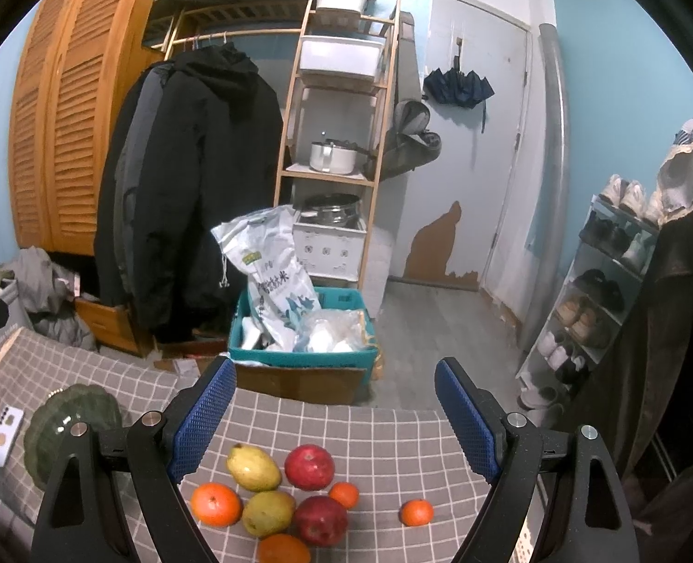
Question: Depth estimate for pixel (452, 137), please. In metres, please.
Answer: 1.416m

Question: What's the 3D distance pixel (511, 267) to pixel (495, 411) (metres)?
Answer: 1.837m

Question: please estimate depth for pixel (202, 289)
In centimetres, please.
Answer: 71.4cm

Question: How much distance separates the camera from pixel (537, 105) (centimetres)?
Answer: 119.4cm

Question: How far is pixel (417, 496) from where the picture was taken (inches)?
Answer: 13.3in

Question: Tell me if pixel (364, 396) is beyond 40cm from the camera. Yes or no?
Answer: yes

